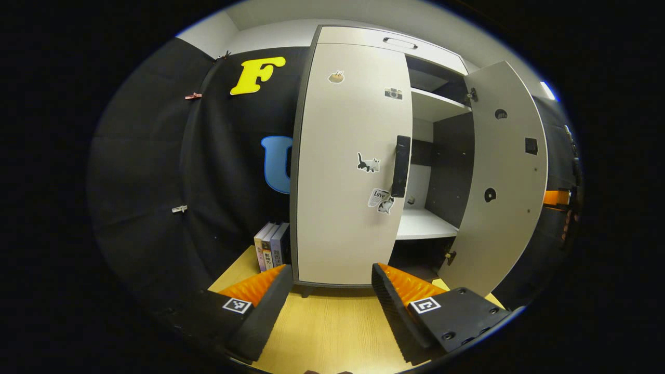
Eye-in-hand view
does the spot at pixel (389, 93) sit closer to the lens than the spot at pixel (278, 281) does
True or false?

false

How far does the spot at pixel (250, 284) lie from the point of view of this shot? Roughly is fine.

10 centimeters

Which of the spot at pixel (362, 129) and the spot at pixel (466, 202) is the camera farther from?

the spot at pixel (466, 202)

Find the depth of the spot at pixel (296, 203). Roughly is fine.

38 centimeters

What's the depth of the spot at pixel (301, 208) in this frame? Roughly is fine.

38 centimeters

